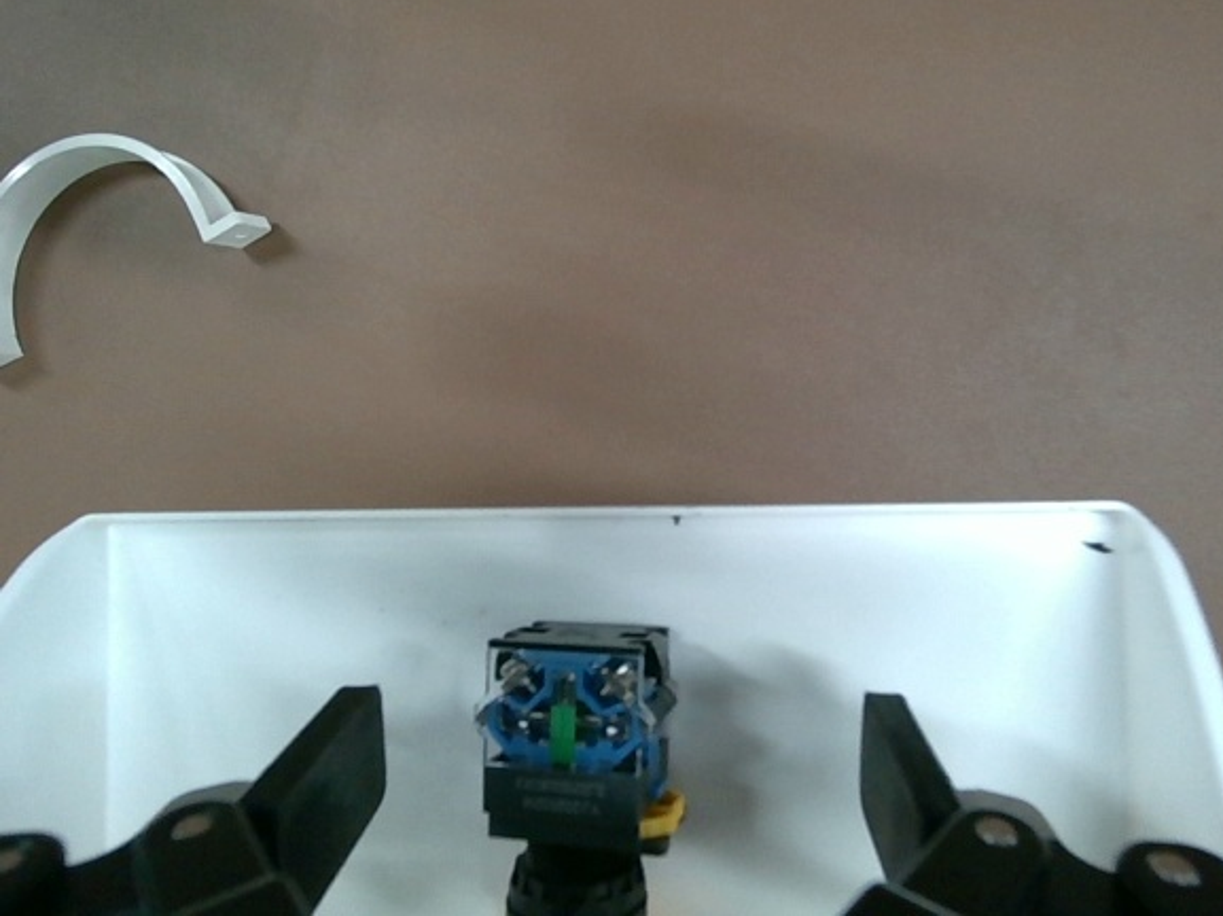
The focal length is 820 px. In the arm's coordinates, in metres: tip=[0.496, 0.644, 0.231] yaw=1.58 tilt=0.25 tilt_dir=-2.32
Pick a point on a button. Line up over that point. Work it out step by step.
Button: pixel (573, 745)
Going straight down, the gripper lands at: (636, 700)
Gap right in the picture ≈ -0.013 m
Gap up in the picture ≈ -0.008 m
Picture right, in the arm's axes = (cos(yaw), sin(yaw)) = (cos(1.58), sin(1.58)) = (-0.009, 1.000)
Picture up, in the arm's axes = (-sin(yaw), cos(yaw)) = (-1.000, -0.009)
Move = gap right × picture right + gap up × picture up = -0.013 × (-0.009, 1.000) + (-0.008) × (-1.000, -0.009) = (0.008, -0.013) m
Goal = tip + move = (0.496, 0.644) + (0.008, -0.013) = (0.504, 0.631) m
Length of the move = √(0.008² + (-0.013)²) = 0.015 m
Lined up to begin with (within 0.02 m)? 0.015 < 0.02, so yes
